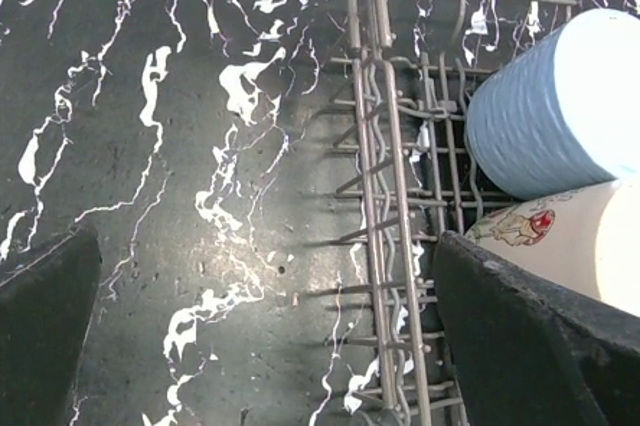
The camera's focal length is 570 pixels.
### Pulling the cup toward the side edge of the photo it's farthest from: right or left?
Left.

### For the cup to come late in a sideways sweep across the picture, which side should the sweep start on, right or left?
Left.

